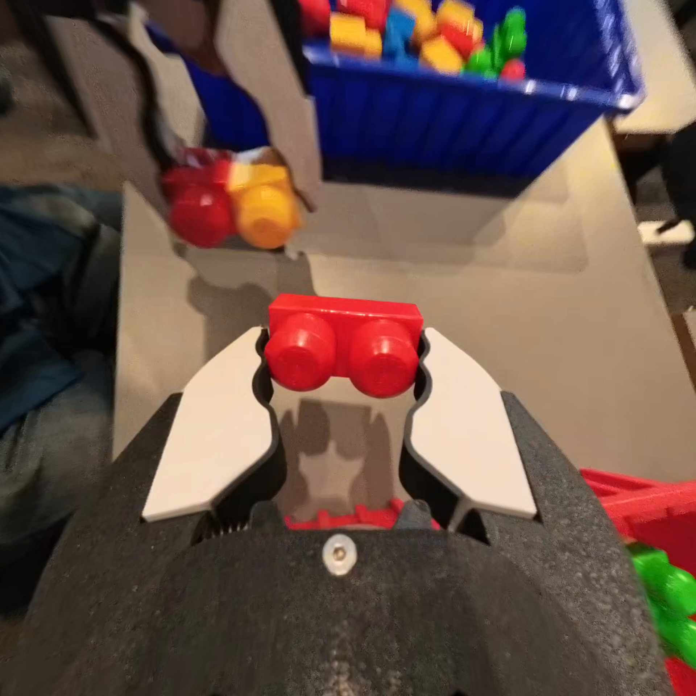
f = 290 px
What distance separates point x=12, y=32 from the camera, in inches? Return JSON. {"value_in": 6.0}
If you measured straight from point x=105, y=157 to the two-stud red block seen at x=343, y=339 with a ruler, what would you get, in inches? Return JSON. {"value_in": 63.0}
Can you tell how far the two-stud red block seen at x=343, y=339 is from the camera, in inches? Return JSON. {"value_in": 4.8}
